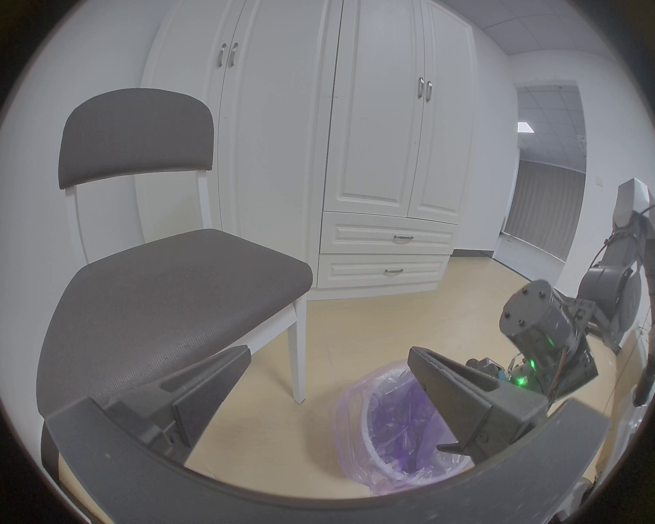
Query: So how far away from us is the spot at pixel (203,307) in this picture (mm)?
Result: Maybe 156 millimetres.
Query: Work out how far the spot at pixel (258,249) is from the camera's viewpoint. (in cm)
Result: The camera is 30.1 centimetres from the spot at pixel (258,249).
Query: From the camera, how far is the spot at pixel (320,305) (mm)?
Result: The depth is 859 millimetres.
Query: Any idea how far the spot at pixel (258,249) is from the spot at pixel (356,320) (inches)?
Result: It's about 24.2 inches.
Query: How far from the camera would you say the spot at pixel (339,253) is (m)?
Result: Roughly 0.780 metres.
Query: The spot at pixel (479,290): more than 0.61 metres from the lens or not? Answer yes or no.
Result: yes
